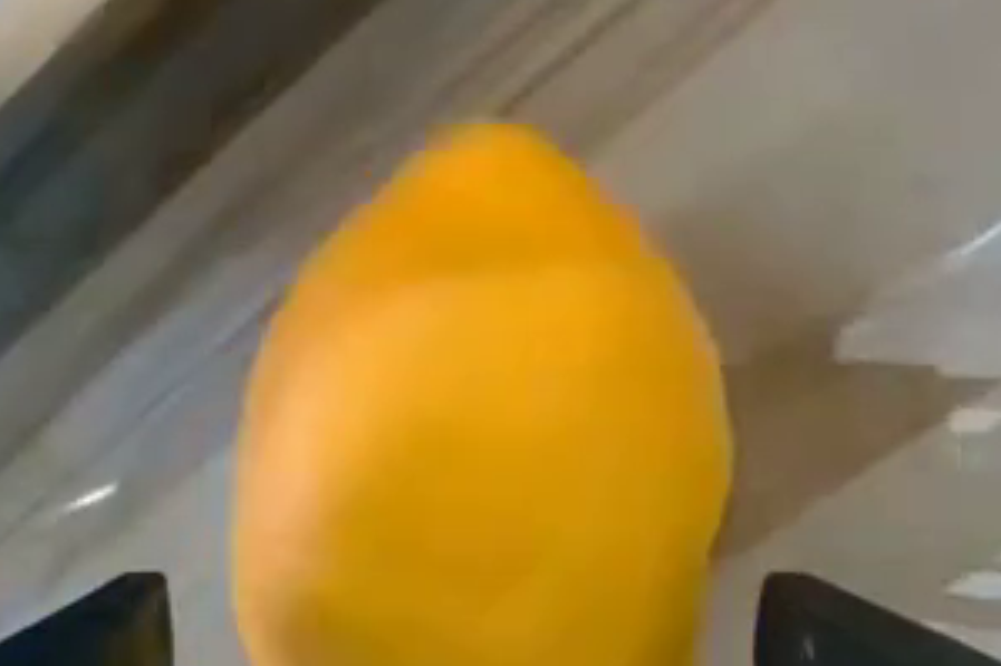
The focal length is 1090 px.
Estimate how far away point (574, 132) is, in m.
0.146
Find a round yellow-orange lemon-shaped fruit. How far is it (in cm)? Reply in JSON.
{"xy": [480, 503], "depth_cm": 10.3}
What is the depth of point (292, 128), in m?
0.156
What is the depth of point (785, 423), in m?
0.146
